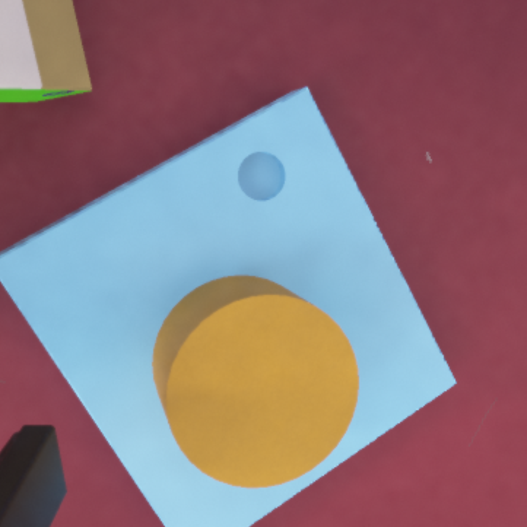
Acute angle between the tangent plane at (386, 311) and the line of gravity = 90°
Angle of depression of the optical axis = 74°
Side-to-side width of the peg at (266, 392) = 4 centimeters
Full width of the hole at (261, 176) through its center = 1 centimeter
